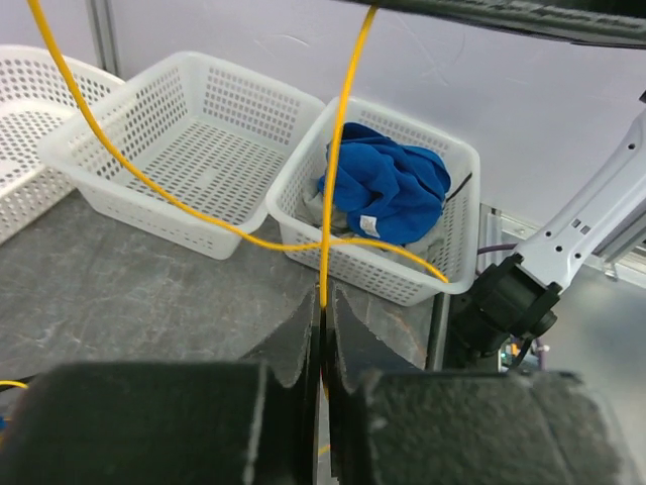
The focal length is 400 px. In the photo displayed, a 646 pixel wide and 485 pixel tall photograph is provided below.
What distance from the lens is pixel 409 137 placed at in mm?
683

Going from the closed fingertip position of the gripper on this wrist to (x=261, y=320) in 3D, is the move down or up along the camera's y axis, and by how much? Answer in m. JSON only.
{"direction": "down", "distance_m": 0.074}

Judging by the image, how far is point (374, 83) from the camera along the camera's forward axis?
2.173 feet

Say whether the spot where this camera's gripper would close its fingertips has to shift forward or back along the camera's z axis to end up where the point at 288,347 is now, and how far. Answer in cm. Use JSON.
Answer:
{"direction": "back", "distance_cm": 6.3}

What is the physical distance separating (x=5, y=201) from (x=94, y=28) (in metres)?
0.470

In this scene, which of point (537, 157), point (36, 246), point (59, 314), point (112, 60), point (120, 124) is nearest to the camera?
point (59, 314)

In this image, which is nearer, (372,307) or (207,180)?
(372,307)

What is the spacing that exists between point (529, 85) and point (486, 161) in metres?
0.141

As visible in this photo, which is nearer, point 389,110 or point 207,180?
point 207,180

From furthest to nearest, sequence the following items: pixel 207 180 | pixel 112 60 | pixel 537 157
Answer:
pixel 112 60 → pixel 537 157 → pixel 207 180

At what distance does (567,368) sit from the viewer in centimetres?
54.0

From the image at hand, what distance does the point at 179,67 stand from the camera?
63.0 cm

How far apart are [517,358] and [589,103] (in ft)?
1.309

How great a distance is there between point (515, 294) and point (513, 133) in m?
0.349

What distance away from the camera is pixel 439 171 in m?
0.559

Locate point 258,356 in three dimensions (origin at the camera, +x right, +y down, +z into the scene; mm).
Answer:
(-14, 23, 80)

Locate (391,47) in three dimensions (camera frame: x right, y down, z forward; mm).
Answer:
(98, -309, 619)

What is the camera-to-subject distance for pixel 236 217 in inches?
22.43

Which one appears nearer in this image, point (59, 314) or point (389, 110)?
point (59, 314)

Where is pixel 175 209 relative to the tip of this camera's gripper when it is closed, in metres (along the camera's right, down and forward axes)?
(-0.163, -0.055, 0.272)

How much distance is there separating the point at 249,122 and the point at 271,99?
5.9 cm

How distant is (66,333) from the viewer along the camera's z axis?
41.1cm

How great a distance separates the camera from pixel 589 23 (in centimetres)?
8.5

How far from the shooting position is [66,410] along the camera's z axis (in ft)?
0.101

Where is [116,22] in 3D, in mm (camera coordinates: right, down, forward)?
(-392, -409, 722)

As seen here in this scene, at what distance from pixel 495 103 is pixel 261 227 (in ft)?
1.375

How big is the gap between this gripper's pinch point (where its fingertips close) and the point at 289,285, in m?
0.377
